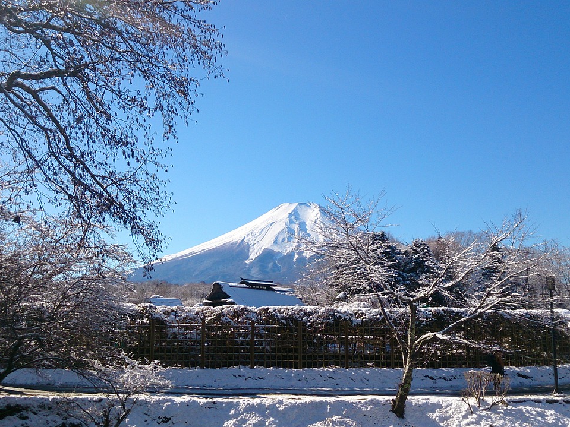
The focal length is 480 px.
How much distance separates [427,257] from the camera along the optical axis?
11650mm

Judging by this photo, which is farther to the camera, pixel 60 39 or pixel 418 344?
pixel 418 344

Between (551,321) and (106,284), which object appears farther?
(551,321)

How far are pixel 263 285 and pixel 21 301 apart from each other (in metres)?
31.8

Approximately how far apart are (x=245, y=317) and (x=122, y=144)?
9.62 meters

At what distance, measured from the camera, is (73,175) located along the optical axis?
5940mm

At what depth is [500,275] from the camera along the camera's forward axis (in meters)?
10.3

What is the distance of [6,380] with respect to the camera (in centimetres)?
1190

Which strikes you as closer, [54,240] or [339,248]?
[54,240]

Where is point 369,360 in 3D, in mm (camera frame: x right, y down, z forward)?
(2693, 4680, 15279)

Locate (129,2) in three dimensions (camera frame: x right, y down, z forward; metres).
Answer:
(-1.93, -2.61, 5.99)

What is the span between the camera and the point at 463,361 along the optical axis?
1602 cm

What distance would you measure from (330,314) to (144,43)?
10990 mm

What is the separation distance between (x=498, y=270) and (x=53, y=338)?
29.3 ft

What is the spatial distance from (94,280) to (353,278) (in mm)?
5422

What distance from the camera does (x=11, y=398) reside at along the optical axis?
944cm

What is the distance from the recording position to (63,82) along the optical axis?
6210 mm

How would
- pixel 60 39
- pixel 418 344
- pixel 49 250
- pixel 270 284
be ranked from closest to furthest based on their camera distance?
pixel 60 39
pixel 49 250
pixel 418 344
pixel 270 284

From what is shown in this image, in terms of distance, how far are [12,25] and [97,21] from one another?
3.30 feet

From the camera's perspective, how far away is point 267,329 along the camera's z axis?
14900 millimetres

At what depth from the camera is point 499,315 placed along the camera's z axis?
54.2ft

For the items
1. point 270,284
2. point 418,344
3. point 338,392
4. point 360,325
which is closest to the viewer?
point 418,344

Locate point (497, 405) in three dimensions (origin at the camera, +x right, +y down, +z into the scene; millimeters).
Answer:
(4815, 4356, 10831)
